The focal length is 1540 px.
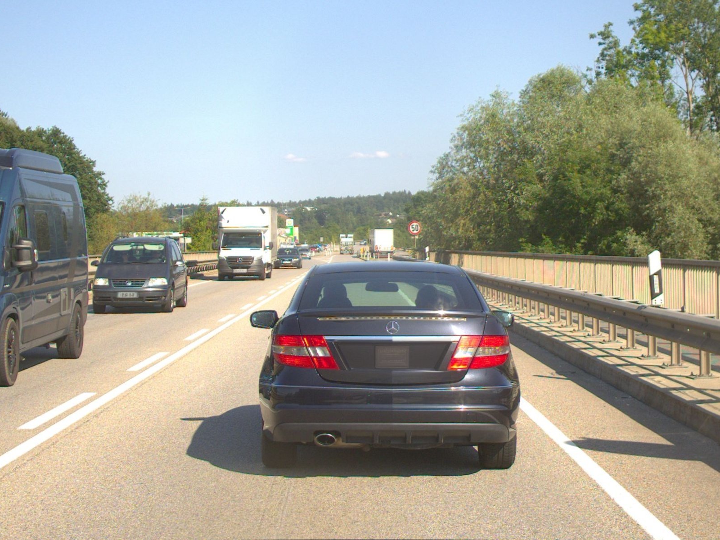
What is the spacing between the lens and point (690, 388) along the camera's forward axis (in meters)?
14.3

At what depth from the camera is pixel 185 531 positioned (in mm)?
8196

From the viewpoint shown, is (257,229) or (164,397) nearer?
(164,397)

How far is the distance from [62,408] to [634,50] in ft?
214

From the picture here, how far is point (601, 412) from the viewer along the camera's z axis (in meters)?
13.8

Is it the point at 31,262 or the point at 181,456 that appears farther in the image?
the point at 31,262

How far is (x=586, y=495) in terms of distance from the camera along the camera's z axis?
9.32 metres

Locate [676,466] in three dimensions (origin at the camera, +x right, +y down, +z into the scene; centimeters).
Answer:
(215, 133, 1049)

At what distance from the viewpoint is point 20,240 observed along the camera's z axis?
16.7 metres

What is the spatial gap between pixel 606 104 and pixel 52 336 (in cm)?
5009

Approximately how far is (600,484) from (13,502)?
3.60 metres

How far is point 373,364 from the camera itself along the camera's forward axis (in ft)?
30.1

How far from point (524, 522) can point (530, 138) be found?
59432 millimetres

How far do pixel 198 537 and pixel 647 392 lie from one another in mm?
7853

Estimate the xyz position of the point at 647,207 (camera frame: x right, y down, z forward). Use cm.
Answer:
(1074, -232, 5756)

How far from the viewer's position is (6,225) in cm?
1757

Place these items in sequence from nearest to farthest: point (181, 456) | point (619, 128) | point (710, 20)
point (181, 456) → point (619, 128) → point (710, 20)

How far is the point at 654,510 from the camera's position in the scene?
351 inches

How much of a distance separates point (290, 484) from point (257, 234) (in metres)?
57.6

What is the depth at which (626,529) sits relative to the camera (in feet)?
27.1

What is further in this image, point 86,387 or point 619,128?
point 619,128

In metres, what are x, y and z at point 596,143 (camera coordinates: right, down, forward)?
(9.85, -5.23, 64.18)

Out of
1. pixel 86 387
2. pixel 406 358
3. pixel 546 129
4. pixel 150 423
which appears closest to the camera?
pixel 406 358
